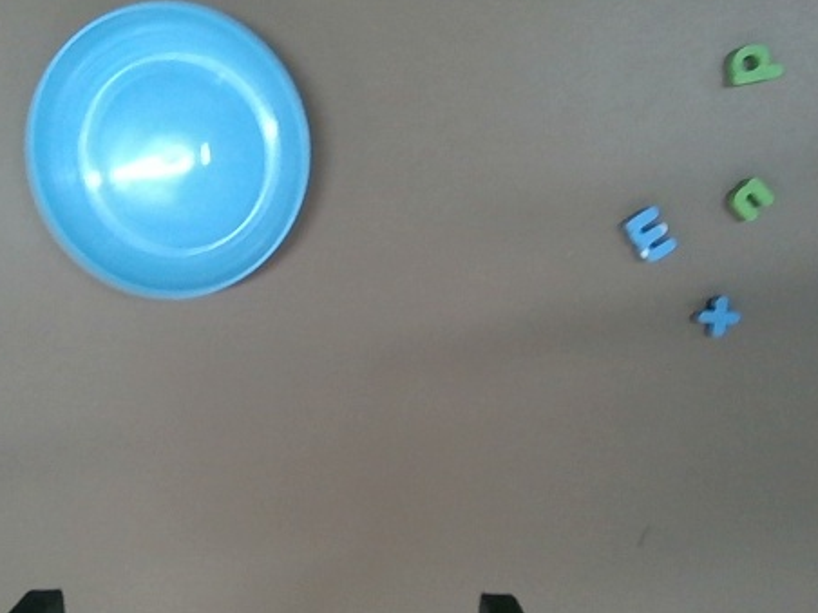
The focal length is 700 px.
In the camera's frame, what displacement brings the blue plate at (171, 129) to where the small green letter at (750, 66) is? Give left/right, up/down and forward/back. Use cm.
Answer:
right by 40.6; up by 3.8; back by 2.1
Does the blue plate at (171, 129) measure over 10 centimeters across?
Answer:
yes
